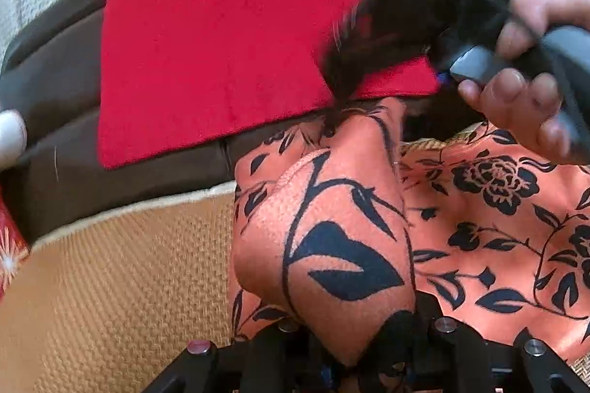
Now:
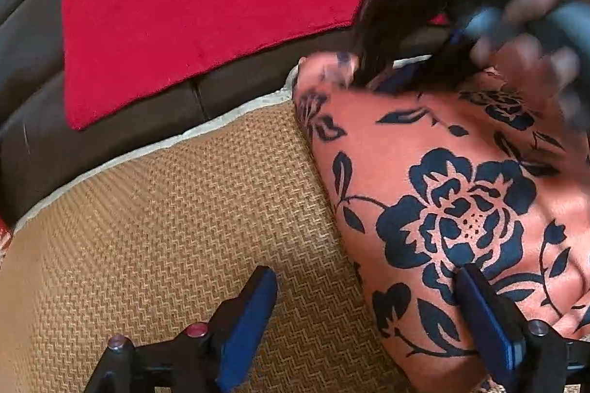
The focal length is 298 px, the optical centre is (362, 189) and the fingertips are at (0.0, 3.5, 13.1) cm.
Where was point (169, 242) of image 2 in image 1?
[190, 289]
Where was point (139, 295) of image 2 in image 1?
[156, 332]
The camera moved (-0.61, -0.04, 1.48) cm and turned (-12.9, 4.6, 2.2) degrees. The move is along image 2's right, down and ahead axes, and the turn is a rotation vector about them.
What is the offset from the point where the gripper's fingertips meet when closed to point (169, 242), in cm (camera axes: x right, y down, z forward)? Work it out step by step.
Match in image 1: (190, 289)
Lens distortion: too large to triangulate
Depth by eye ≈ 21.0 cm
Right of the camera ≈ -16.2 cm
Down from the camera ≈ 4.5 cm
From the fingertips = (right, down, depth) − fingertips = (-16.2, 4.5, 21.0) − (0.0, 3.5, 13.1) = (-16.2, 1.0, 7.9) cm
Between the fingers? no
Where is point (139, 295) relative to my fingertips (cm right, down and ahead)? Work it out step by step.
Match in image 1: (156, 332)
Lens distortion: too large to triangulate
Depth by eye ≈ 17.3 cm
Right of the camera ≈ -17.3 cm
Down from the camera ≈ 8.3 cm
From the fingertips = (right, down, depth) − fingertips = (-17.3, 8.3, 17.3) − (0.0, 3.5, 13.1) = (-17.3, 4.8, 4.2) cm
Between the fingers? no
